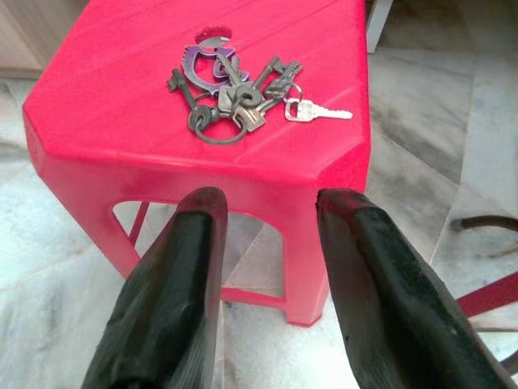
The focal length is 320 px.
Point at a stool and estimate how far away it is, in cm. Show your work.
Pixel: (110, 141)
Edge pixels: (32, 162), (367, 162)
Size in pixels = 367 − 32 = 335 px
Real size ≈ 23.6 cm
Depth = focal length × real size ÷ size in pixels = 320 × 23.6 ÷ 335 = 22.5 cm
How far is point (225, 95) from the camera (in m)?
0.222
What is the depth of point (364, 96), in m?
0.231
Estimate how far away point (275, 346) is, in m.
0.548
